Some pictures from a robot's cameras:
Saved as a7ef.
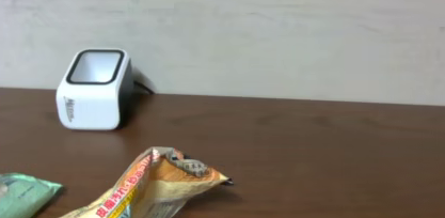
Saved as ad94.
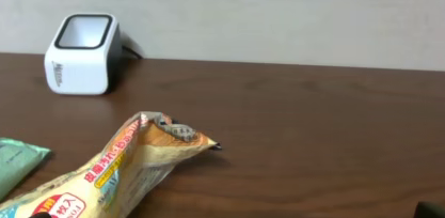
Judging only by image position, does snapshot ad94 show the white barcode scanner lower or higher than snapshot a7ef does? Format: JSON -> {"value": "higher"}
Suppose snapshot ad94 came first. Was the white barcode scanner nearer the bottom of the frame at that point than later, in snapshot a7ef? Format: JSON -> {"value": "no"}
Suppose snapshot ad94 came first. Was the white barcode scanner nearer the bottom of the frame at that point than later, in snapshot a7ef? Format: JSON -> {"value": "no"}
